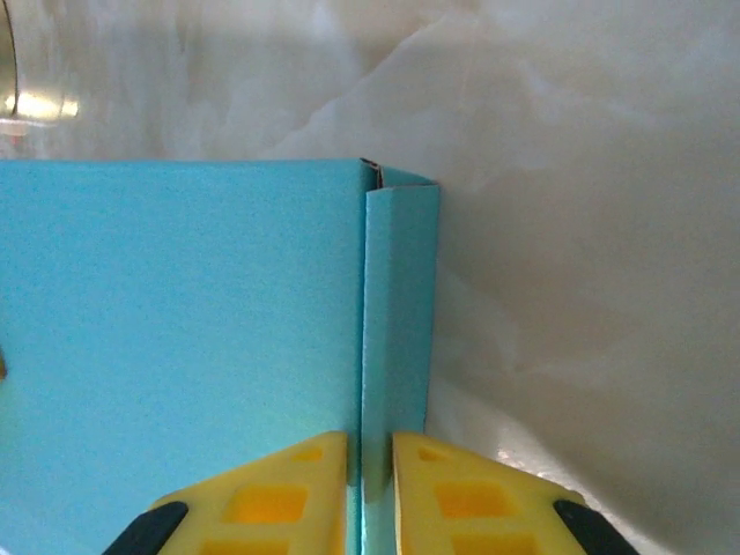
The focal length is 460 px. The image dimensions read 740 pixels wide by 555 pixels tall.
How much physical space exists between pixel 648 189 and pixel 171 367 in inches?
4.80

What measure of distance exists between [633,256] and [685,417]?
28mm

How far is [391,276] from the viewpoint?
8.4cm

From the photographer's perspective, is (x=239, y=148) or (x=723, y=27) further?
(x=239, y=148)

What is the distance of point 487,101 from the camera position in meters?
0.09

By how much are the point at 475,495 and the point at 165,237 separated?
0.10 metres

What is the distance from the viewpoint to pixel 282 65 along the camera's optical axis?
0.426 feet

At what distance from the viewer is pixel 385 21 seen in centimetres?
10.4

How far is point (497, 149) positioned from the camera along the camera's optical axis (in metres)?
0.09

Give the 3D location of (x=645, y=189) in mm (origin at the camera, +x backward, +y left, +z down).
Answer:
(-74, -45, -15)

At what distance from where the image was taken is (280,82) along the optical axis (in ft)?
0.43

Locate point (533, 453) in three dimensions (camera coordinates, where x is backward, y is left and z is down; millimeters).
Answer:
(-95, -34, 36)

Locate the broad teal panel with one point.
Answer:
(174, 324)

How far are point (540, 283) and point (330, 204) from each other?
0.144 ft

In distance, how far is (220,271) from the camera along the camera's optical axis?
110 millimetres

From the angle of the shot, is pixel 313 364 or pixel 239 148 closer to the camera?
pixel 313 364

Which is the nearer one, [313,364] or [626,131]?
[626,131]

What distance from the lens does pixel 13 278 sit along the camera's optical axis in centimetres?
16.4
